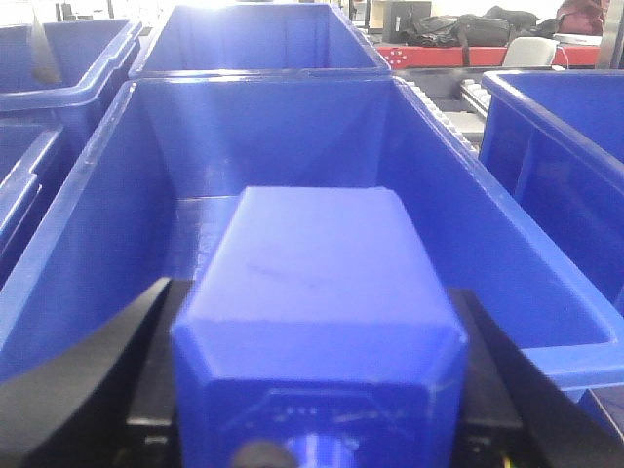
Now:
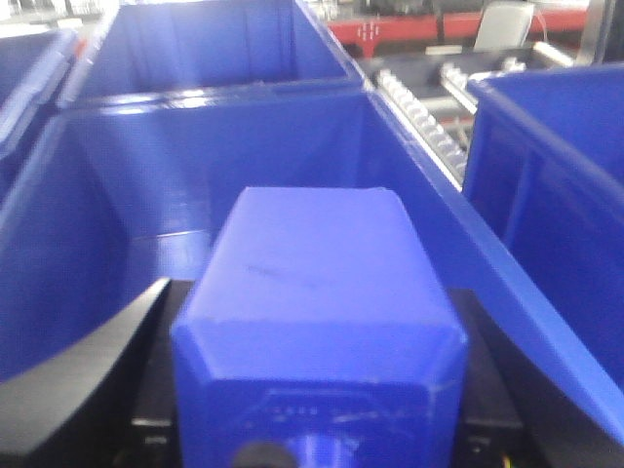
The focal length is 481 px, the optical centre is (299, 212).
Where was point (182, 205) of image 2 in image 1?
[224, 172]
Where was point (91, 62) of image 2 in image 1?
[154, 42]
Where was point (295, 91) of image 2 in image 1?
[330, 75]
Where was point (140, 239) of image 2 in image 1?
[185, 199]
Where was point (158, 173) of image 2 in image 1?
[206, 139]
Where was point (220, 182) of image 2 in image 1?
[259, 152]
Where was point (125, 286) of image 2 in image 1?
[171, 234]
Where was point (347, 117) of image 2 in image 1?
[374, 101]
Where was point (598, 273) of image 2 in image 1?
[587, 231]
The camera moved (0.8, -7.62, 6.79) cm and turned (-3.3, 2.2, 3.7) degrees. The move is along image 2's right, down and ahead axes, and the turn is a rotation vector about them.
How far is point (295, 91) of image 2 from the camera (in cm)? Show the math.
In image 1: (330, 75)
Lens distortion: small
Without the rotation = (330, 75) rotated by (3.3, -2.2, -3.7) degrees = (302, 44)
Shift in y = 44 − 91 = -47 px
Pixels from centre = 44 − 212 = -168 px
Depth = (focal length × move down − pixels from centre × move ahead) ÷ shift = (481 × (-7.62) − (-168) × 6.79) ÷ (-47) = (-3665.22 − (-1140.72)) ÷ (-47) = -2524.5 ÷ (-47) = 53.7 cm
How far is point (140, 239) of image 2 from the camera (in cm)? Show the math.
In image 1: (185, 199)
Lens distortion: small
Without the rotation = (185, 199) rotated by (3.3, -2.2, -3.7) degrees = (163, 179)
Shift in y = 179 − 239 = -60 px
Pixels from centre = 179 − 212 = -33 px
Depth = (focal length × move down − pixels from centre × move ahead) ÷ shift = (481 × (-7.62) − (-33) × 6.79) ÷ (-60) = (-3665.22 − (-224.07)) ÷ (-60) = -3441.15 ÷ (-60) = 57.4 cm
